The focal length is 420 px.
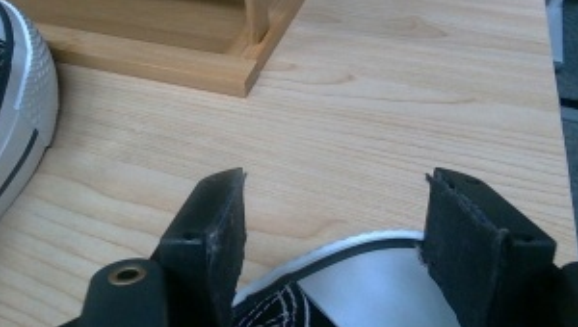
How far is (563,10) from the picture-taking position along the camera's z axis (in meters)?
1.394

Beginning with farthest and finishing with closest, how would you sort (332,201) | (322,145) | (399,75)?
(399,75)
(322,145)
(332,201)

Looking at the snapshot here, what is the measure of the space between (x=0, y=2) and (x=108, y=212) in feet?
0.400

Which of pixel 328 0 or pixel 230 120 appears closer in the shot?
pixel 230 120

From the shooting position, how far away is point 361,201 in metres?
0.176

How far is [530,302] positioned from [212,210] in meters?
0.060

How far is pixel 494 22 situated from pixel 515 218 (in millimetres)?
243

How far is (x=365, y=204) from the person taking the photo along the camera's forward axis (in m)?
0.174

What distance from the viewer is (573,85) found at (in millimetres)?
1116

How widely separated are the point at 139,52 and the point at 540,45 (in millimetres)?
237

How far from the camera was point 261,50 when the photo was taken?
0.237 meters

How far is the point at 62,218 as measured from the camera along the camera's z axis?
0.171 metres

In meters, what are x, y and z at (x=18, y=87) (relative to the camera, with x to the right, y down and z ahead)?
(-0.114, -0.032, 0.178)

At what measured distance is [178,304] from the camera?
7.2cm

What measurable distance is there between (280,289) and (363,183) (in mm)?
103

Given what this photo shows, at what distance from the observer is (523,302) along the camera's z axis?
7.1 cm

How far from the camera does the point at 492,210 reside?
78mm

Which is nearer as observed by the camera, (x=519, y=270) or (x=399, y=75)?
(x=519, y=270)

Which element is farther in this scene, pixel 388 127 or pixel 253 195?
pixel 388 127

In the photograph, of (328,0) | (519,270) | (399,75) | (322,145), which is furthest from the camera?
(328,0)

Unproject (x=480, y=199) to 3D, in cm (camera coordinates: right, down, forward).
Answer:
(3.9, 0.7, 8.3)

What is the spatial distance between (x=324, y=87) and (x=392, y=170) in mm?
66

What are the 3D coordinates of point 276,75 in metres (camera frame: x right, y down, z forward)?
(-0.007, -0.048, 0.236)
